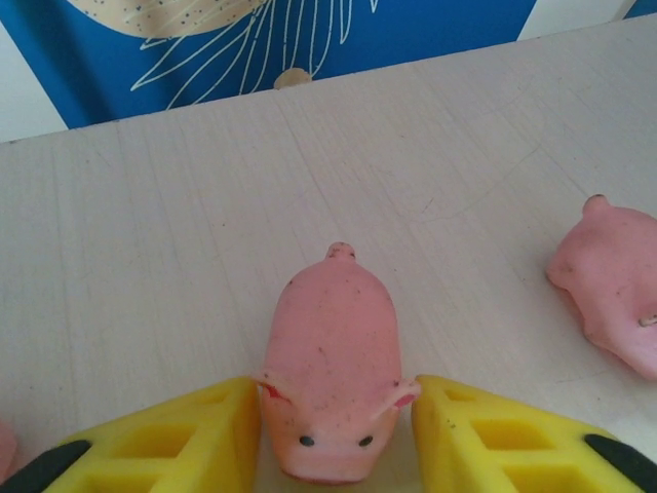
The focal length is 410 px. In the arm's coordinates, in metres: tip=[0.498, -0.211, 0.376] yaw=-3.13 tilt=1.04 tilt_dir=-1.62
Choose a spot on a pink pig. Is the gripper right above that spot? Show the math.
Pink pig: at (335, 376)
Spot straight below the gripper: (335, 396)
Error right in the image ≈ -0.002 m
Error up in the image ≈ -0.001 m
Image right, in the arm's axes = (cos(yaw), sin(yaw)) = (cos(-3.13), sin(-3.13)) = (-1.000, -0.012)
Image up, in the arm's axes = (-sin(yaw), cos(yaw)) = (0.012, -1.000)
Move = error right × image right + error up × image up = -0.002 × (-1.000, -0.012) + (-0.001) × (0.012, -1.000) = (0.002, 0.001) m
New position = tip + move = (0.498, -0.211) + (0.002, 0.001) = (0.500, -0.210) m
Distance to move = √(0.002² + 0.001²) = 0.002 m
Lined up (within 0.02 m)? 0.002 < 0.02, so yes
